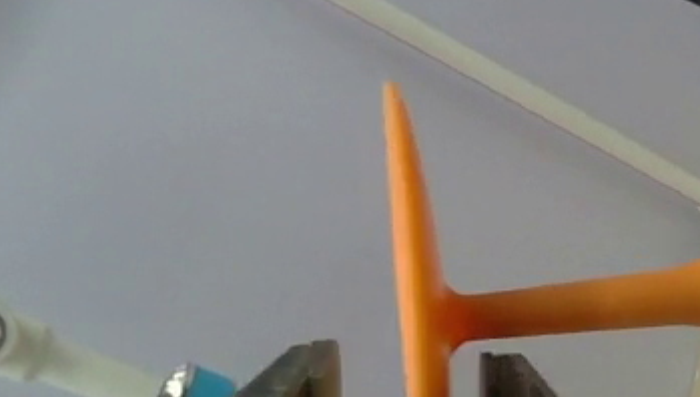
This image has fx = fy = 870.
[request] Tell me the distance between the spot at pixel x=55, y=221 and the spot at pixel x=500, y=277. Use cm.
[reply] 38.1 centimetres
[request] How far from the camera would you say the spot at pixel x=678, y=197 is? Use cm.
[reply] 88.4 centimetres
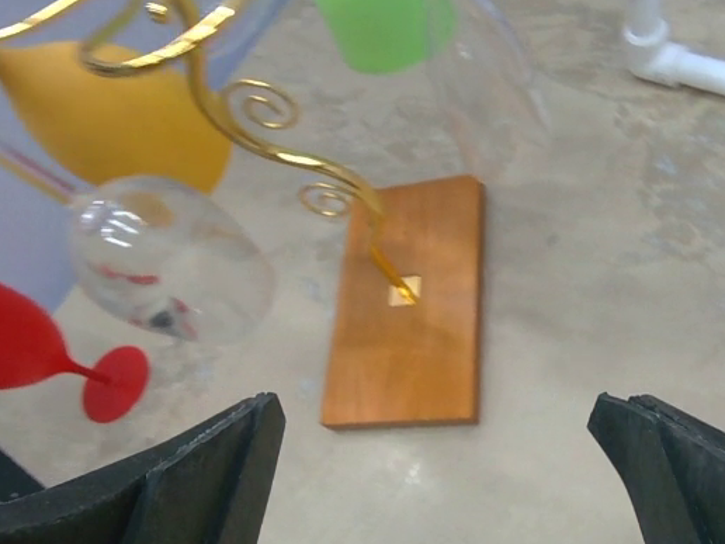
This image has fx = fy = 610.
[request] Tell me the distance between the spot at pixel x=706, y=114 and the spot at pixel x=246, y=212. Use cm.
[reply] 44.0 centimetres
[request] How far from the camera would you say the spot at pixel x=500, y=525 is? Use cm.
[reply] 39.0 centimetres
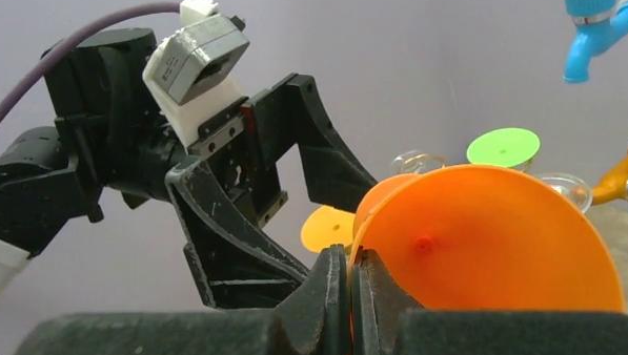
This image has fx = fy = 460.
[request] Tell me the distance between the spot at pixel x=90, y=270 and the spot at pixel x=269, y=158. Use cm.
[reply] 53.6 centimetres
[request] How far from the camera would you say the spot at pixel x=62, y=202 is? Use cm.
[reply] 31.6 centimetres
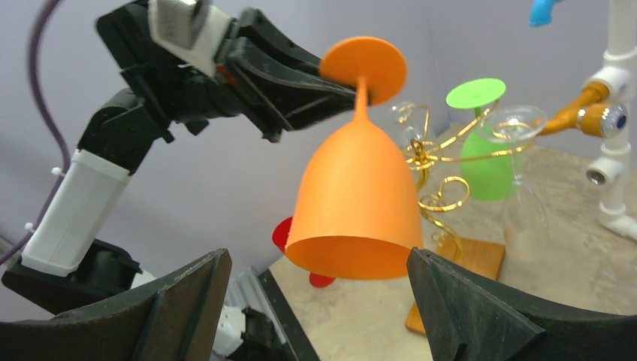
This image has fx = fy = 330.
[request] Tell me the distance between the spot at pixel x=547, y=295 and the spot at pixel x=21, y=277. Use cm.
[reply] 72.7 centimetres
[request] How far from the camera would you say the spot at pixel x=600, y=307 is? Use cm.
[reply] 48.9 centimetres
